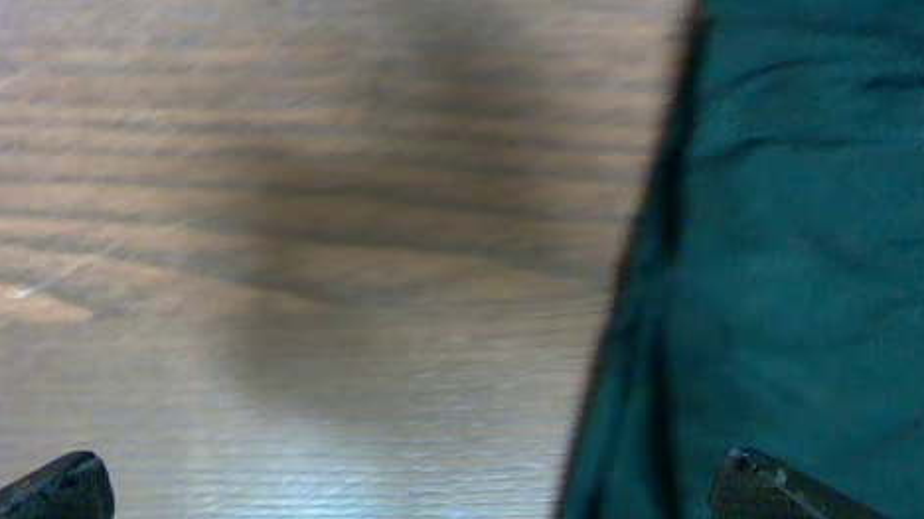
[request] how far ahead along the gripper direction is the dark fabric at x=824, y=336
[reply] 10.1 centimetres more.
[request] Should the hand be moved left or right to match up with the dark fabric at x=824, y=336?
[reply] Right, judging by the image.
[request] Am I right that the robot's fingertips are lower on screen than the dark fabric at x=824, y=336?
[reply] Yes.
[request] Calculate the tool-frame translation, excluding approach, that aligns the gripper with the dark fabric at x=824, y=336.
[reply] It's 13.1 centimetres right and 3.9 centimetres down.
